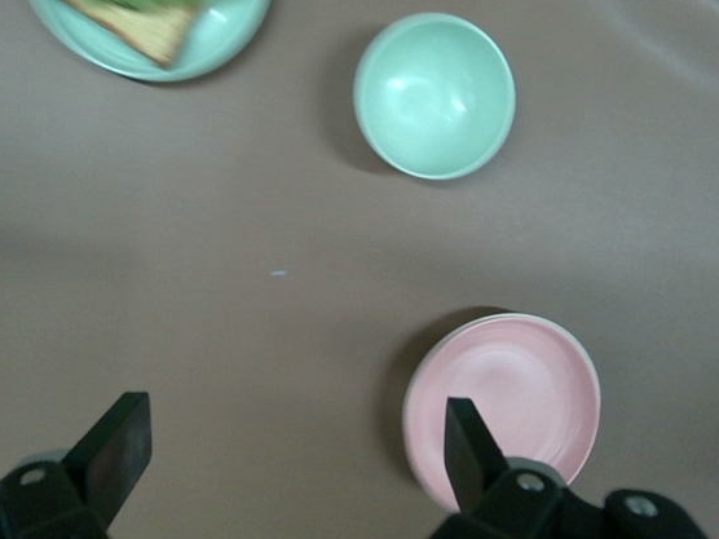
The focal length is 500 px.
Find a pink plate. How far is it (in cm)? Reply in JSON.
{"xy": [528, 376], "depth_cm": 49.8}
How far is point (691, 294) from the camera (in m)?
0.518
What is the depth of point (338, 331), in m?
0.485
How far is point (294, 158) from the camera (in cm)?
46.5
